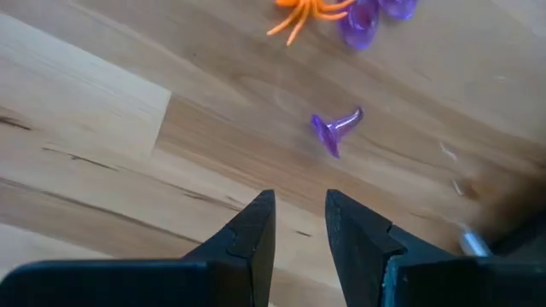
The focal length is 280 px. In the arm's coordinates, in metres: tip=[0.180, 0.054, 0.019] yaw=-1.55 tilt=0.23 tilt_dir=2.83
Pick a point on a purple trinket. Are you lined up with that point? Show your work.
Purple trinket: at (334, 130)
Going straight down, the gripper lands at: (305, 155)
Gap right in the image ≈ 0.013 m
Gap up in the image ≈ 0.015 m
Image right, in the arm's axes = (cos(yaw), sin(yaw)) = (cos(-1.55), sin(-1.55)) = (0.021, -1.000)
Image up, in the arm's axes = (-sin(yaw), cos(yaw)) = (1.000, 0.021)
Move = gap right × image right + gap up × image up = 0.013 × (0.021, -1.000) + 0.015 × (1.000, 0.021) = (0.015, -0.013) m
Target = tip + move = (0.180, 0.054) + (0.015, -0.013) = (0.195, 0.041) m
Distance to move = √(0.015² + (-0.013)²) = 0.01985 m
Lined up (within 0.02 m)? 0.01985 < 0.02, so yes
